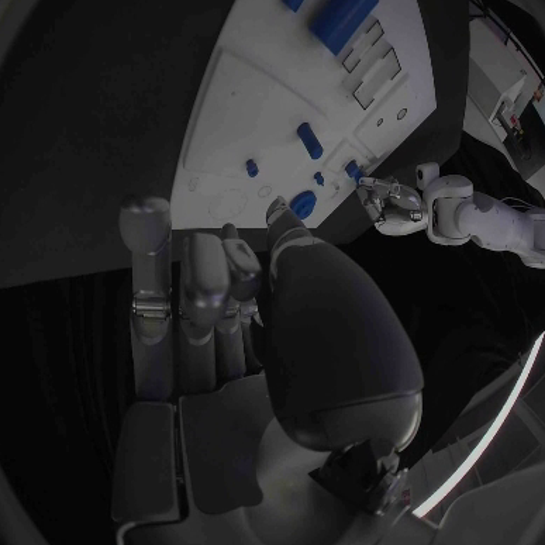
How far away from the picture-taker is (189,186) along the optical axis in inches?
8.60

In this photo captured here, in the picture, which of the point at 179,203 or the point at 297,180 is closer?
the point at 179,203

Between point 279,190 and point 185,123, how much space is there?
0.18m

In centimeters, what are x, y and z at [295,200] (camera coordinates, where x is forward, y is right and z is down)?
(34.4, 4.2, -10.8)

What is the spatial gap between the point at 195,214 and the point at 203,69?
171mm

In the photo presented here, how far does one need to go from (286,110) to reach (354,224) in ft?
1.83

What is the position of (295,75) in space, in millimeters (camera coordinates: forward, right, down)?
(150, 22, -159)

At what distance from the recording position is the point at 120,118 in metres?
0.12

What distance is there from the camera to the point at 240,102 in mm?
145

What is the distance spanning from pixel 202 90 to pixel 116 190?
0.14m

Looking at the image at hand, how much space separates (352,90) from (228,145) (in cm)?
15.1

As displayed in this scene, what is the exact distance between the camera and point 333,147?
0.26 metres

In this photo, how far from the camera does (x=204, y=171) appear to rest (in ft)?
0.64

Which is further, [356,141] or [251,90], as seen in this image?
[356,141]

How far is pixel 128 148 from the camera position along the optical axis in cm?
14.5

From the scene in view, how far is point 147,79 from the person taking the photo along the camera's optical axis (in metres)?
0.11

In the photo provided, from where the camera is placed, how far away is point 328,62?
0.14 m

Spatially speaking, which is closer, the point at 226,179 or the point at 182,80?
the point at 182,80

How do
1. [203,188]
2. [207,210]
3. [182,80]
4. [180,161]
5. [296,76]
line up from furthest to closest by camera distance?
[207,210] > [203,188] > [180,161] > [296,76] > [182,80]

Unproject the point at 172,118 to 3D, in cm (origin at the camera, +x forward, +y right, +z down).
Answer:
(14.6, -9.9, -11.9)

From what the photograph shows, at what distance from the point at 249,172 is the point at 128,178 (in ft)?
0.47

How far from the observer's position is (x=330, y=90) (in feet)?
0.58

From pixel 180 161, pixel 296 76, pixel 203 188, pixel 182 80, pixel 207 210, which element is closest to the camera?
pixel 182 80
